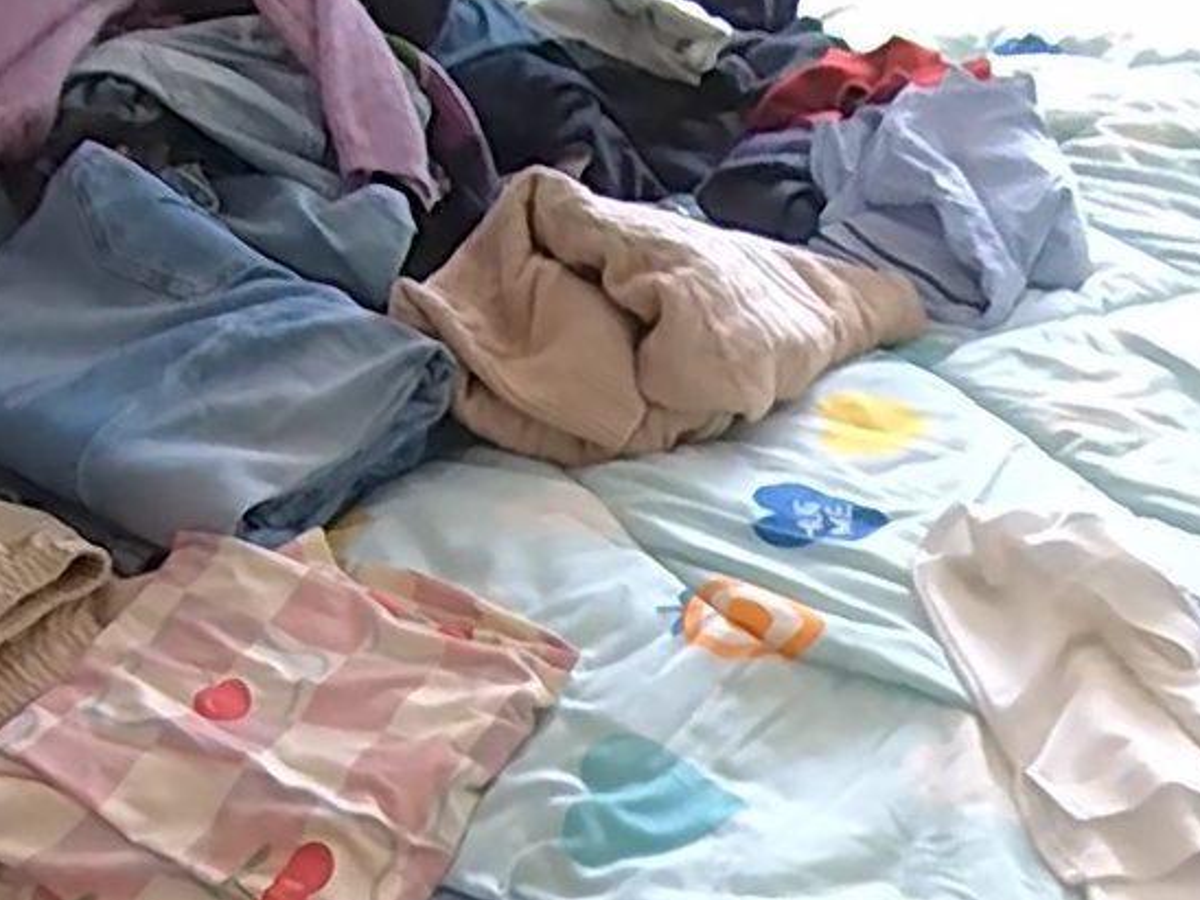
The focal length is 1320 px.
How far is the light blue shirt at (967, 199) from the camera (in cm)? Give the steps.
Edges: (811, 242), (1088, 242)
Physical size ≈ 24.0 cm
Apparent size = 1088 - 811 = 277 px
Depth = focal length · physical size / apparent size = 1320 · 24.0 / 277 = 114.4 cm
